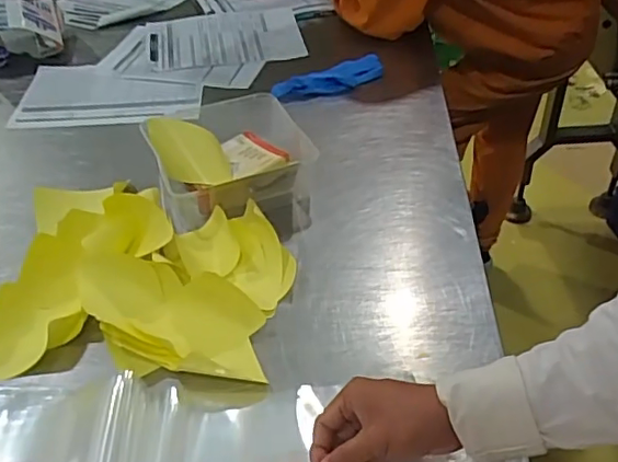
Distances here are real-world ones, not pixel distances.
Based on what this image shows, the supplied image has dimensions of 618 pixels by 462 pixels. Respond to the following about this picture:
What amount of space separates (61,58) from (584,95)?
6.727ft

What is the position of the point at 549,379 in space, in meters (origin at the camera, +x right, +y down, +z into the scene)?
(0.168, 0.103, 0.421)

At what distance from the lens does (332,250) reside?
733 millimetres

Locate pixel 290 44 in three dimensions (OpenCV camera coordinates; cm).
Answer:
(-3.0, -34.7, 116.6)

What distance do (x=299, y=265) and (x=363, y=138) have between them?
28.4 centimetres

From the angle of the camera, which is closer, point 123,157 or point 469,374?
point 469,374

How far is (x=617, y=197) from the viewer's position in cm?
189.5

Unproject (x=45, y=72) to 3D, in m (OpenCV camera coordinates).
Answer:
(-0.452, -0.273, 1.109)

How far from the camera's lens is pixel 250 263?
71.4 centimetres

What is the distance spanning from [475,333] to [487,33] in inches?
29.38

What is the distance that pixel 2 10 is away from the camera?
1118 millimetres

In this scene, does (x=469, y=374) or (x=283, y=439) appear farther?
(x=283, y=439)

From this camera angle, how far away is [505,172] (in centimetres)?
167.5

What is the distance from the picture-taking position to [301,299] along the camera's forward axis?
0.677m

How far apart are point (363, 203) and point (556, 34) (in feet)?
2.213

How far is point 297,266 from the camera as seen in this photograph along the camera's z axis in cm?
70.6

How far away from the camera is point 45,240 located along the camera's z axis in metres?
0.699

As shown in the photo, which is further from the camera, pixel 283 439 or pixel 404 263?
pixel 404 263

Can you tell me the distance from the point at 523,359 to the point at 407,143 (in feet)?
1.667

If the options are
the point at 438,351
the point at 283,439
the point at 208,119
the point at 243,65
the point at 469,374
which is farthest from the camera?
the point at 243,65

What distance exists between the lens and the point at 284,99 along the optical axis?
100.0 cm

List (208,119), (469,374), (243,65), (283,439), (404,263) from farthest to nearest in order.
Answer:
(243,65) → (208,119) → (404,263) → (283,439) → (469,374)

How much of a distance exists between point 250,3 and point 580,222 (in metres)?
1.320
